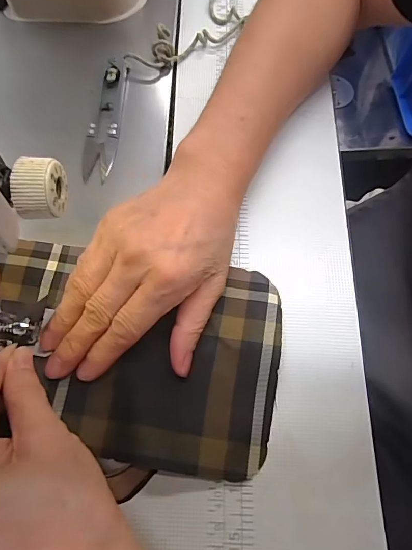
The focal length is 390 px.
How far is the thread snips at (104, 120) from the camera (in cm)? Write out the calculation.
Edge pixels: (114, 59), (87, 182)
Real size ≈ 9.1 cm
Size in the image = √((114 - 87)² + (182 - 59)²) = 126 px
Distance from the camera = focal length × real size / size in the image = 390 × 9.1 / 126 = 28.2 cm
